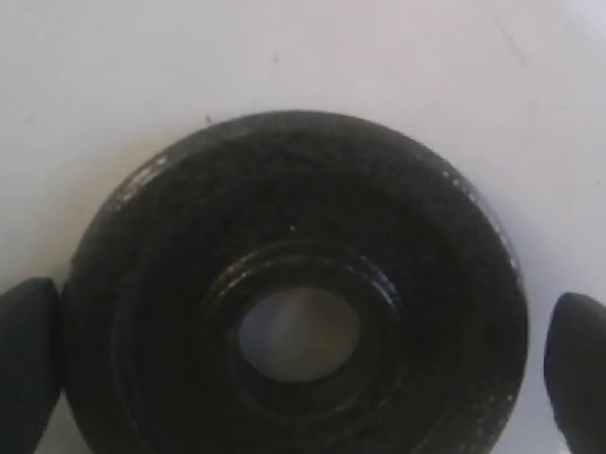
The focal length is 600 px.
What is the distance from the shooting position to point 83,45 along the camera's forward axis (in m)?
0.12

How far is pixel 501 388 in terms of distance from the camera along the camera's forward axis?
117 mm

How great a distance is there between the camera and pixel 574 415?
0.09 metres

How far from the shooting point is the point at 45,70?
11.8 cm

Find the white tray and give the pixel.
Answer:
(293,18)

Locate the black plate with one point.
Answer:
(293, 203)

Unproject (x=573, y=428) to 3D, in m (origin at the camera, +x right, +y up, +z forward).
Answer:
(0.041, -0.031, 0.092)

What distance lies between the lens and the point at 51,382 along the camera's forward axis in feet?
0.30

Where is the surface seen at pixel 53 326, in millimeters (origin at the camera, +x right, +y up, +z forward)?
(-44, -17, 109)

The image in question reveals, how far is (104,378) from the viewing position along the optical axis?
0.11m

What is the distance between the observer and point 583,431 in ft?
0.29

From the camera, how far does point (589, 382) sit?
3.83 inches
